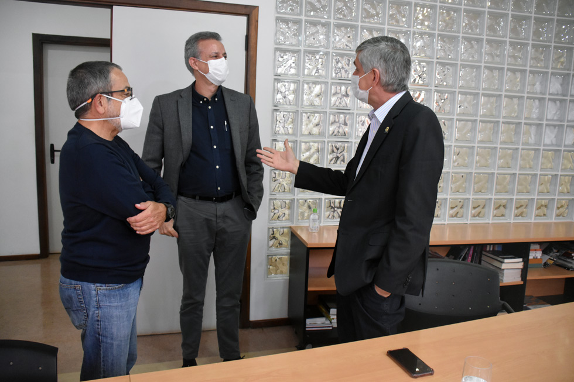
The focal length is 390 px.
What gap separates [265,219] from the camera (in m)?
2.93

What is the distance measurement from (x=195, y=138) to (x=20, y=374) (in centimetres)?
144

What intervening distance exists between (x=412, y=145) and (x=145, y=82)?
6.38ft

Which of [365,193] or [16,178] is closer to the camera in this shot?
[365,193]

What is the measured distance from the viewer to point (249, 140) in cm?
243

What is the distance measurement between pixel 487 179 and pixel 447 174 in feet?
1.26

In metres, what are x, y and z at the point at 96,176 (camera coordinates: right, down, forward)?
(-0.67, -0.05, 1.37)

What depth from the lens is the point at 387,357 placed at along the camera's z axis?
45.5 inches

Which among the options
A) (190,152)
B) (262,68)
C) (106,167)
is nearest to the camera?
(106,167)

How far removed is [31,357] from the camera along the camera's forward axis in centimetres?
110

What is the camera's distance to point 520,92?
327 centimetres

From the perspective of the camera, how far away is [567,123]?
3.37 meters

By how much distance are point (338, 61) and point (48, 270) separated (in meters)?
3.41

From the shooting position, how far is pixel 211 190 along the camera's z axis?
2264 millimetres

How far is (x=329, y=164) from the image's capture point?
300 centimetres

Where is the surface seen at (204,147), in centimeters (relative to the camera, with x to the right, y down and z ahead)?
(-48, -25, 226)

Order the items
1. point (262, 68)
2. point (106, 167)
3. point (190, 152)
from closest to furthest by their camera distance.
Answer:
point (106, 167) < point (190, 152) < point (262, 68)

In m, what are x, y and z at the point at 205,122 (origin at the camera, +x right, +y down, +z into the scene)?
(-0.47, -0.40, 2.29)

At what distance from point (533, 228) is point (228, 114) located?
8.67ft

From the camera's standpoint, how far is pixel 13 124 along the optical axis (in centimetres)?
395

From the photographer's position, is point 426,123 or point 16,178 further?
point 16,178

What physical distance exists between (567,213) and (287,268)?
2.59 m

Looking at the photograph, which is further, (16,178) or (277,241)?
(16,178)
